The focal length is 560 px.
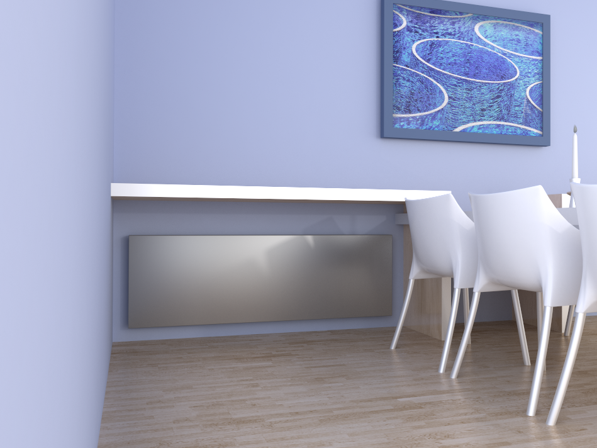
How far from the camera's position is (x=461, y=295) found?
3700 mm

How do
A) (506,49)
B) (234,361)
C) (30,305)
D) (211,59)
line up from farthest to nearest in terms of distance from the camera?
(506,49), (211,59), (234,361), (30,305)

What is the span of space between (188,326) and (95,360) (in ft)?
5.58

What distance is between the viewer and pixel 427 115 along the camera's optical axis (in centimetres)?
355

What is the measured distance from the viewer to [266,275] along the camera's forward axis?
323cm

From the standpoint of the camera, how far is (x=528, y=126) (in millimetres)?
3768

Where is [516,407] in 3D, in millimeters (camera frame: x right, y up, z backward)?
(776, -654, -1993)

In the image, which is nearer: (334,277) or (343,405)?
(343,405)

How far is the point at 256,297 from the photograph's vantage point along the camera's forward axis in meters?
3.22

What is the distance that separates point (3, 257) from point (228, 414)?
5.35 feet

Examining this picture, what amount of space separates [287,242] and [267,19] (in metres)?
1.34

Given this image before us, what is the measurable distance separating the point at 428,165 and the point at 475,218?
1.38 meters

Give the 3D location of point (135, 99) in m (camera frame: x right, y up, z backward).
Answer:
(-0.91, 0.69, -3.10)

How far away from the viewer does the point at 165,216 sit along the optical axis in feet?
10.3

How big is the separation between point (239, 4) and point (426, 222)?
172 centimetres

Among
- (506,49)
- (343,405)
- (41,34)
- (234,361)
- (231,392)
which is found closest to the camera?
(41,34)

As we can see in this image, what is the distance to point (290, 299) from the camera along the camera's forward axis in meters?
3.28

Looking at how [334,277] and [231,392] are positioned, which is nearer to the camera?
[231,392]

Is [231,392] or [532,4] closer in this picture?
[231,392]

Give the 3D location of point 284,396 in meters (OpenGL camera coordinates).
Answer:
(-0.05, -0.65, -2.11)

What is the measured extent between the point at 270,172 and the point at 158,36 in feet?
3.25

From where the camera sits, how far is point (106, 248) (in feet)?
6.98

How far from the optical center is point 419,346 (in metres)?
2.98
